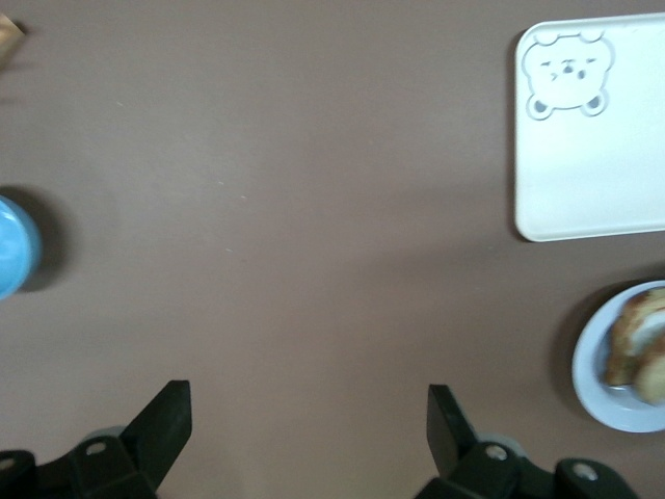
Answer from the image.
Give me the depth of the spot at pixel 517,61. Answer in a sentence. It's 49.3 cm away.
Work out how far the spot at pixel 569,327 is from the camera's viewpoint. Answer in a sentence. I'd estimate 56.4 cm.
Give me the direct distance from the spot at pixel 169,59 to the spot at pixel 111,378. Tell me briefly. About 42.0 cm, straight-line.
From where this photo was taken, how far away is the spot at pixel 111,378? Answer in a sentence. It's 54.2 cm away.
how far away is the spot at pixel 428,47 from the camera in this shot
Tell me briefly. 48.7 cm from the camera.
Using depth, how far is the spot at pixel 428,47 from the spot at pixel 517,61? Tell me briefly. Estimated: 11.3 cm.
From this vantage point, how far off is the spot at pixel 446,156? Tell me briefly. Roughly 51.2 cm.
